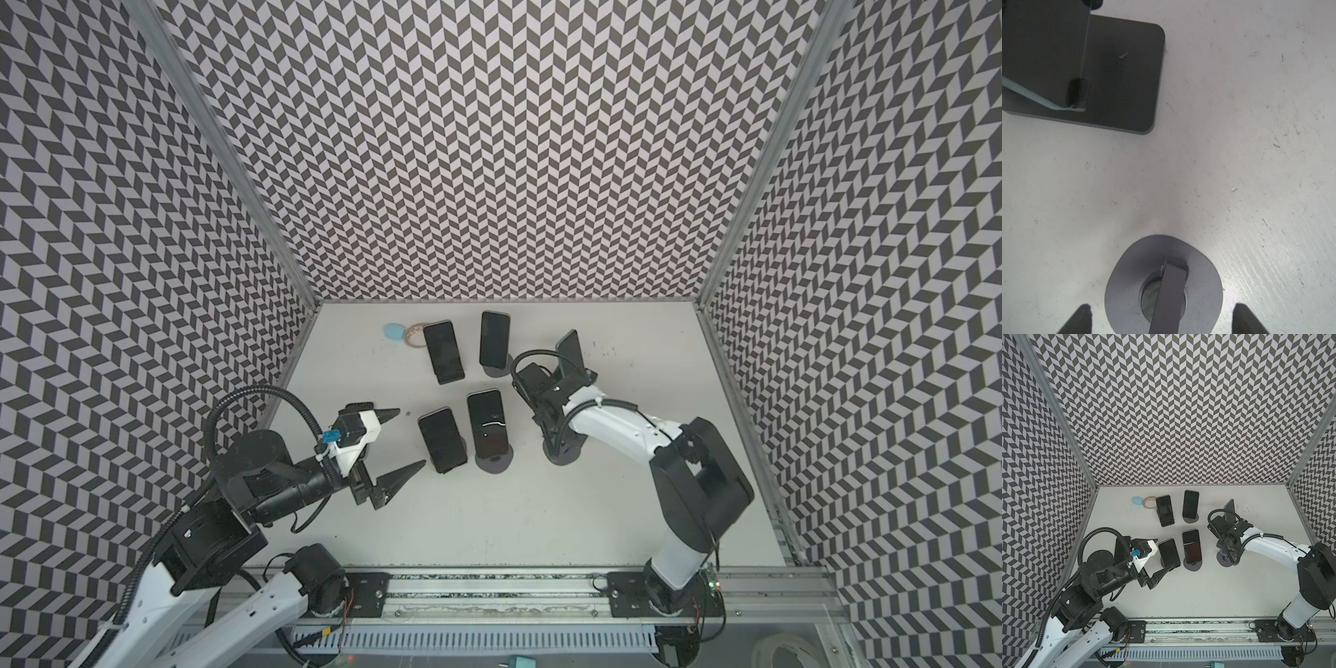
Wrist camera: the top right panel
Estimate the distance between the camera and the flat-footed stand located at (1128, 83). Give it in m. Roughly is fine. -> 0.16
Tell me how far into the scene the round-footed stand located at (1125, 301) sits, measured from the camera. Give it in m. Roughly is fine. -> 0.16
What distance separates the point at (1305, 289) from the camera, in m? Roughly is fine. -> 0.16
